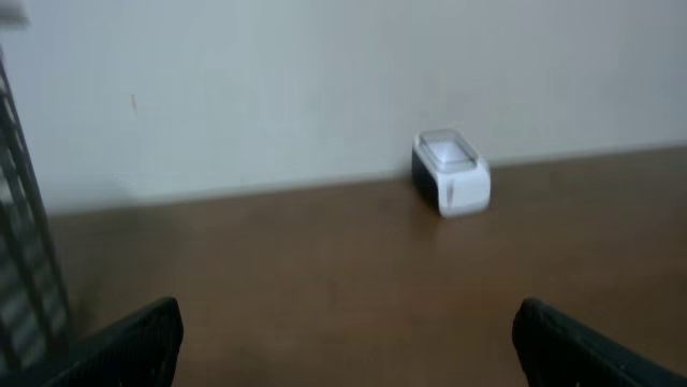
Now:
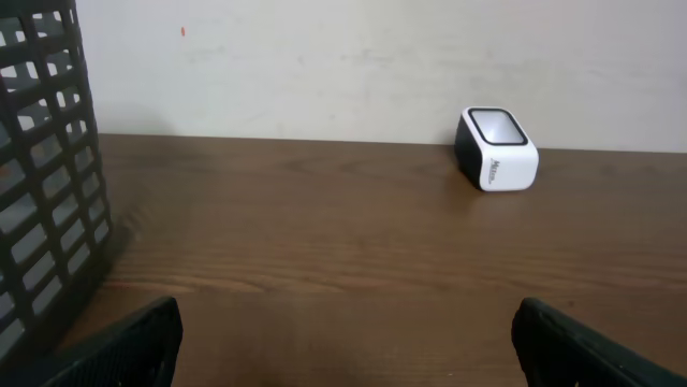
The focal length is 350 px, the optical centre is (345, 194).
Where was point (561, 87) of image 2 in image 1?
[500, 111]
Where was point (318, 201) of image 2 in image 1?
[286, 252]
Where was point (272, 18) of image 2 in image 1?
[220, 83]
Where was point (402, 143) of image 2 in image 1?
[363, 182]
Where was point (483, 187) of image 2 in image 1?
[444, 214]
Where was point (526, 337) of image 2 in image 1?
on the gripper
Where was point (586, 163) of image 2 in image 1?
[536, 176]
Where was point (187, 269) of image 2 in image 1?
hidden
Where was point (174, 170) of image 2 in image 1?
[137, 241]
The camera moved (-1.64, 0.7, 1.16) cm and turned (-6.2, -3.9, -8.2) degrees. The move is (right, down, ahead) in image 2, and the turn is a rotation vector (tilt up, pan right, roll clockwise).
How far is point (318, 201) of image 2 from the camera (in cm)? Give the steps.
In image 1: (286, 252)
Lens distortion: small
Without the rotation = (286, 252) rotated by (6.2, 3.9, 8.2) degrees = (306, 206)
Shift in x = 306 - 318 = -12 px
Pixels from centre = 306 - 345 = -39 px
Depth = (focal length * move right - pixels from centre * move ahead) / shift = (350 * (-1.64) - (-39) * 1.16) / (-12) = (-574 - (-45.24)) / (-12) = -528.76 / (-12) = 44.1 cm
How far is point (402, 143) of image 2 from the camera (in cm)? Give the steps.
In image 1: (363, 182)
Lens distortion: small
Without the rotation = (363, 182) rotated by (6.2, 3.9, 8.2) degrees = (392, 148)
Shift in x = 392 - 402 = -10 px
Pixels from centre = 392 - 345 = 47 px
Depth = (focal length * move right - pixels from centre * move ahead) / shift = (350 * (-1.64) - 47 * 1.16) / (-10) = (-574 - 54.52) / (-10) = -628.52 / (-10) = 62.9 cm
